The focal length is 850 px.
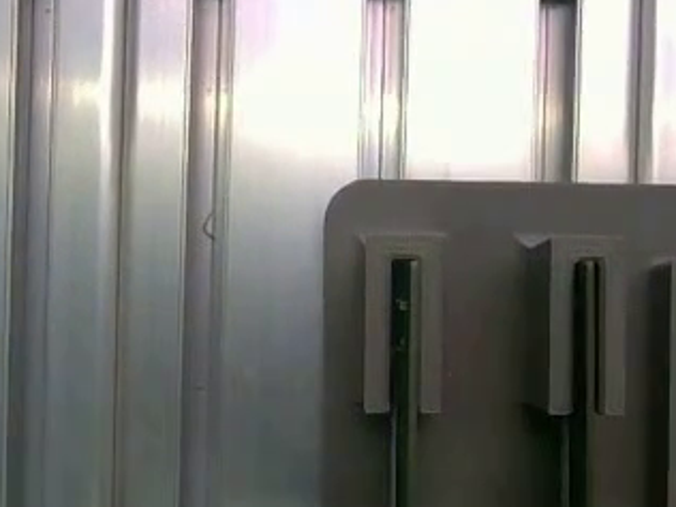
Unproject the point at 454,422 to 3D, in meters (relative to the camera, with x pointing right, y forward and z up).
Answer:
(0.026, 0.182, -0.037)

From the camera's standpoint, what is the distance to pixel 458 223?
188mm

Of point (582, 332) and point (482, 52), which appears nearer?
point (582, 332)

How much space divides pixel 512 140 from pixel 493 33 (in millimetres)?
25

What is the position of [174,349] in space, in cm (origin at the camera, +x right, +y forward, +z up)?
(-3.7, 19.4, -2.2)

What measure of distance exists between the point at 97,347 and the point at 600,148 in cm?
12.5

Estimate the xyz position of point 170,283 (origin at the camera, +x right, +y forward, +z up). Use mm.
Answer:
(-38, 196, -7)

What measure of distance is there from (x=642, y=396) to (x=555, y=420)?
2.0cm

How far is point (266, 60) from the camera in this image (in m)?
0.20

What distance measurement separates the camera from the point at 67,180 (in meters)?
0.20

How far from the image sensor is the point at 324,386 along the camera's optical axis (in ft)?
0.61

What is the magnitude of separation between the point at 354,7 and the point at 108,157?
0.07 m

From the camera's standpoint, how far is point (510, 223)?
0.19 metres

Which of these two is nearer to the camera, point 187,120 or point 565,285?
point 565,285

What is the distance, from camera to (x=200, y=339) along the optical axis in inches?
7.66

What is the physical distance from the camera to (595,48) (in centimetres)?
19.9

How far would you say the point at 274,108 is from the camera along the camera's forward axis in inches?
7.78

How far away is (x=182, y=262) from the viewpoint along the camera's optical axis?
0.20m

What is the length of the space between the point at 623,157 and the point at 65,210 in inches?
5.09

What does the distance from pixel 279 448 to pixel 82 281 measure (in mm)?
59

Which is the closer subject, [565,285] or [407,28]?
[565,285]
